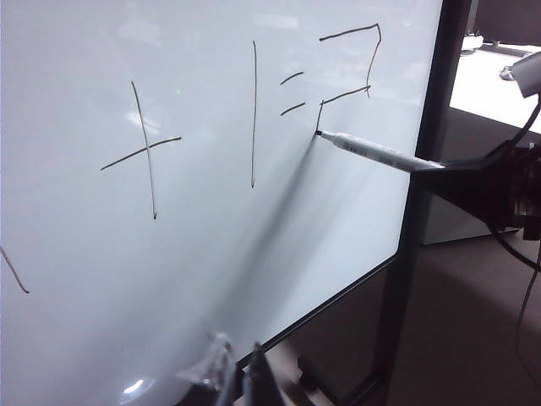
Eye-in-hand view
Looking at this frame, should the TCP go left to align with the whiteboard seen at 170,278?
yes

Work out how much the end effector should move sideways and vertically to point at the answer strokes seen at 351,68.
7.9 centimetres to the right, 1.1 centimetres up

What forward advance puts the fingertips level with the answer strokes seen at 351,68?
approx. 33.7 centimetres

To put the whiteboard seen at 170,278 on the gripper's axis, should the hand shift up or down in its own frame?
down

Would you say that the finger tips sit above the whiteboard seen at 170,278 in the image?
no

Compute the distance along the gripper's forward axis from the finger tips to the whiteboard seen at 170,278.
approx. 20.1 centimetres

